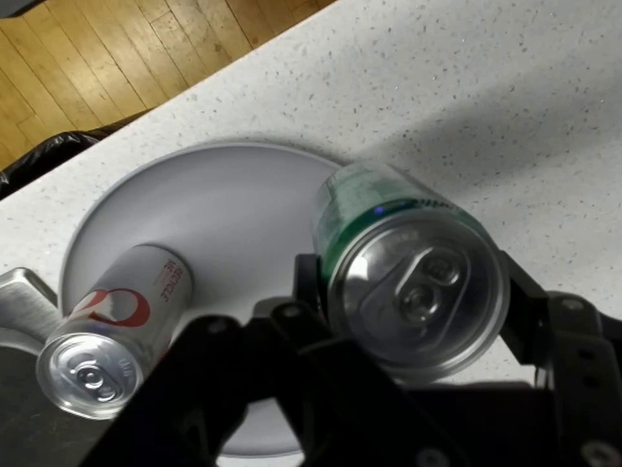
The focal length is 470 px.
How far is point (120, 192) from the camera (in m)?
0.30
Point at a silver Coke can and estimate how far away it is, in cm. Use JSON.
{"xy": [107, 346], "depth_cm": 23.6}
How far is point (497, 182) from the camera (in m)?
0.32
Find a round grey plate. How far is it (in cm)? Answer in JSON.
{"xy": [214, 203], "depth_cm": 31.7}
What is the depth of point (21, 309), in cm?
34.3
